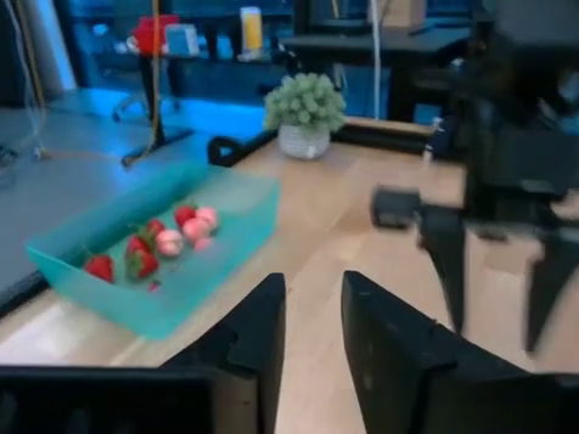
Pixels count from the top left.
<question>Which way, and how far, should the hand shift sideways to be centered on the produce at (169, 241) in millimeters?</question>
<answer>130 mm to the left</answer>
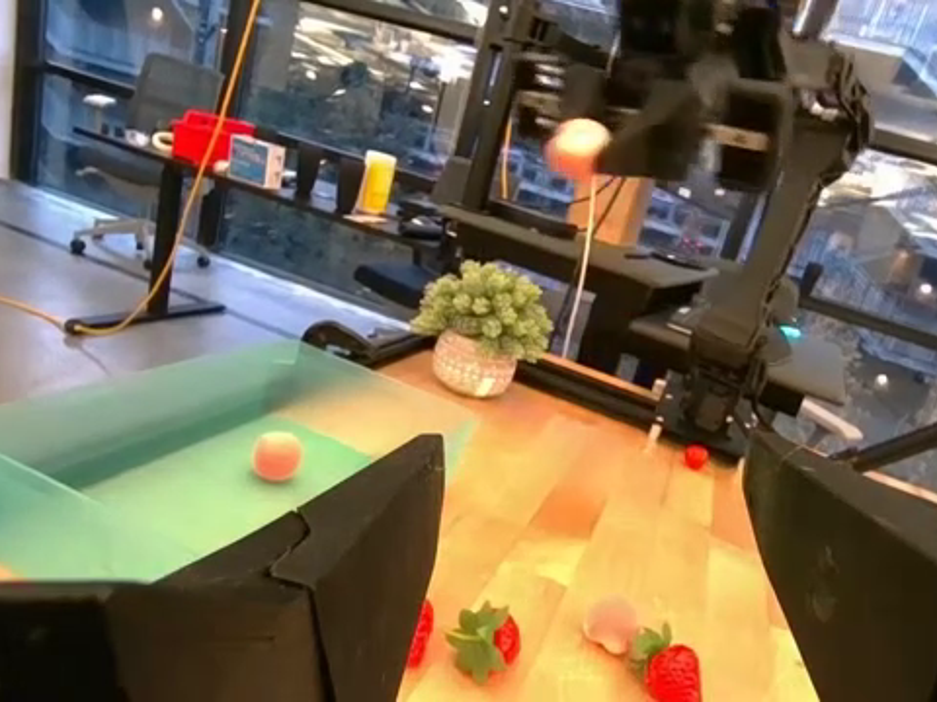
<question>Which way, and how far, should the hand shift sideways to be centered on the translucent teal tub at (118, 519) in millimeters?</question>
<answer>197 mm to the left</answer>
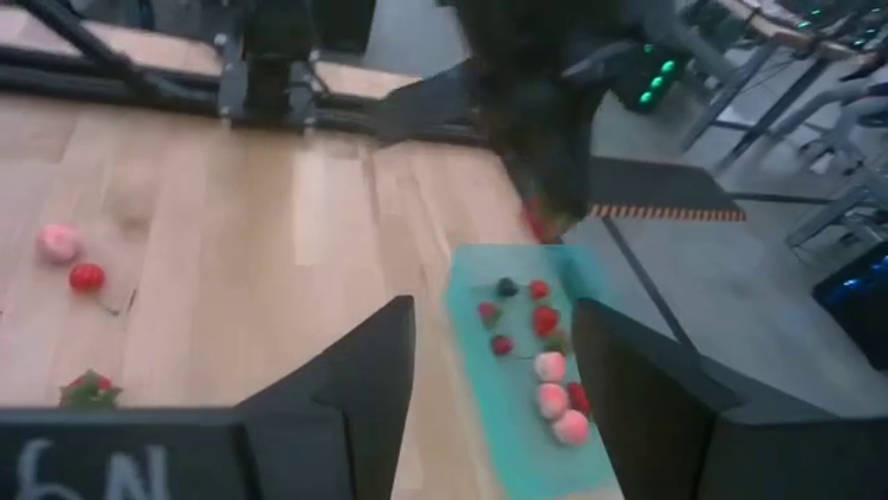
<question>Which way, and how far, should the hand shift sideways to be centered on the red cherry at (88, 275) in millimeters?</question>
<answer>319 mm to the left</answer>
